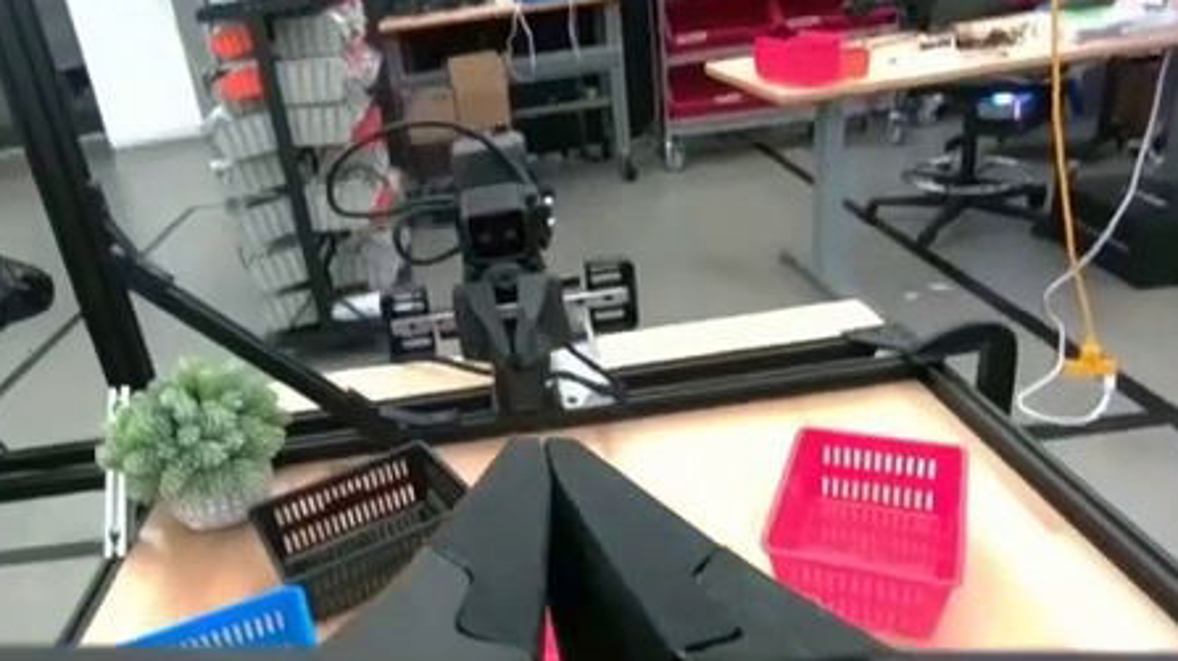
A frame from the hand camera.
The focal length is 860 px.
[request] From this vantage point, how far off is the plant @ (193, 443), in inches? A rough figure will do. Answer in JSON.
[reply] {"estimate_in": 26}
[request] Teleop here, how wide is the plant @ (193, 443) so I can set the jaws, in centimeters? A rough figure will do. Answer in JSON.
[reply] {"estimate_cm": 14}
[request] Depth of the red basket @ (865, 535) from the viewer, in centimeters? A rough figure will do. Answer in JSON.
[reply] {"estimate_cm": 60}
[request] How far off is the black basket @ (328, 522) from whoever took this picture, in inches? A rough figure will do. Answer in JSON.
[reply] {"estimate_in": 27}
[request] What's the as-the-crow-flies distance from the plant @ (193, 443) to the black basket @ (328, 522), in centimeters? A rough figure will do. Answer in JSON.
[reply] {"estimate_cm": 12}
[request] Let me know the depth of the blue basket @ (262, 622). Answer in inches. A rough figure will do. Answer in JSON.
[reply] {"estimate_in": 22}
